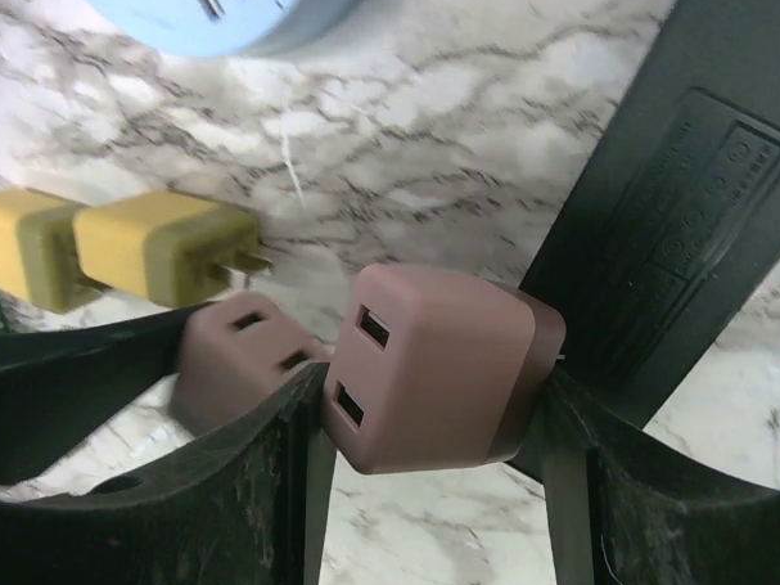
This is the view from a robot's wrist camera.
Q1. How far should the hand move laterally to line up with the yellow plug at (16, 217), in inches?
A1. I'd say 6.5 inches to the left.

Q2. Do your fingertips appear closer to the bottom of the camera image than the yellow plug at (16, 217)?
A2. Yes.

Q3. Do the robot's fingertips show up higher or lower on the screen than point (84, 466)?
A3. In the 2D image, the robot's fingertips appear higher than point (84, 466).

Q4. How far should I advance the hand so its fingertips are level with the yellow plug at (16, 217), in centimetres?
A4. I'd say 8.1 centimetres.

